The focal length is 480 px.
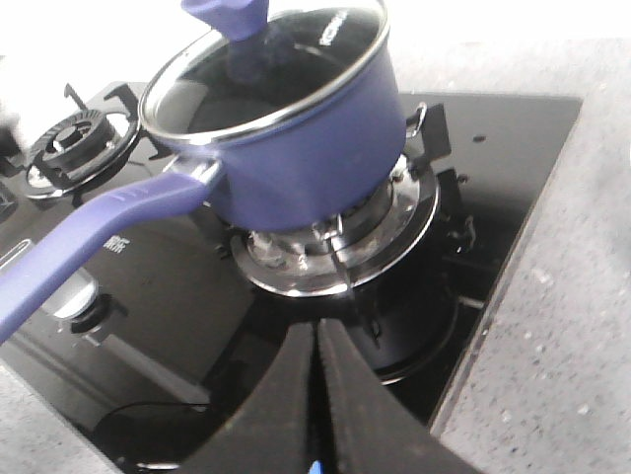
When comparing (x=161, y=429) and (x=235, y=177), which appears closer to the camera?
(x=235, y=177)

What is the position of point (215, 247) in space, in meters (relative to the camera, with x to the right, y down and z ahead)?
(-0.093, 0.018, 0.433)

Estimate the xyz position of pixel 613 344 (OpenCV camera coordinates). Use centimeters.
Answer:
(16.0, 6.3, 26.4)

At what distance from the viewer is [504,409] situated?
0.261 m

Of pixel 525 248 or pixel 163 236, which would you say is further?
pixel 163 236

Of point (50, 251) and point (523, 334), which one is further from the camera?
point (523, 334)

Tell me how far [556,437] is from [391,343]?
10.1cm

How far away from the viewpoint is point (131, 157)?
62.5 centimetres

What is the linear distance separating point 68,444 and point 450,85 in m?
0.452

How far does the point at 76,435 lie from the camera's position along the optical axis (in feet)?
1.133

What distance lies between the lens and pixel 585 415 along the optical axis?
0.245 meters

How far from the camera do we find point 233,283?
393 millimetres

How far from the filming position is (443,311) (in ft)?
1.013

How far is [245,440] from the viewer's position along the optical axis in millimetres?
68

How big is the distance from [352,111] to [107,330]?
283mm

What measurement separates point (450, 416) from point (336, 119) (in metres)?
0.174

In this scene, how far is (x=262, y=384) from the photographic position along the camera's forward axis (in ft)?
0.278
